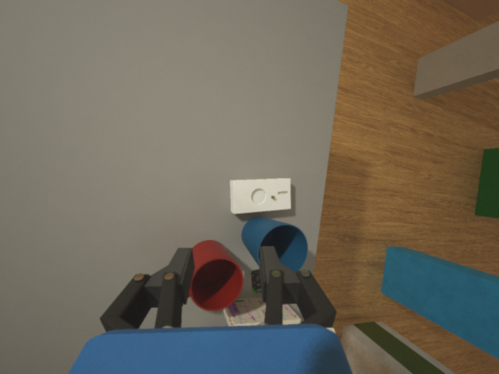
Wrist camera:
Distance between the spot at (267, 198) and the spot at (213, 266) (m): 0.182
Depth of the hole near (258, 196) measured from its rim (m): 0.006
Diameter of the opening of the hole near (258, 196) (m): 0.034
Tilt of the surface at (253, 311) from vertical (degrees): 0
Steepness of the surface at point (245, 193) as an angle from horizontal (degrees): 0
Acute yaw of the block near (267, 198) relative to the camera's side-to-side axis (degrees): 2
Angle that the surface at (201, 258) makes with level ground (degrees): 90
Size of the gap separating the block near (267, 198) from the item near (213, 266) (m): 0.067
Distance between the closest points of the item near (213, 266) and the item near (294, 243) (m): 0.029
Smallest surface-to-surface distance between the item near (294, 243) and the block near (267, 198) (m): 0.014
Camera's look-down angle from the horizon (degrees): 70
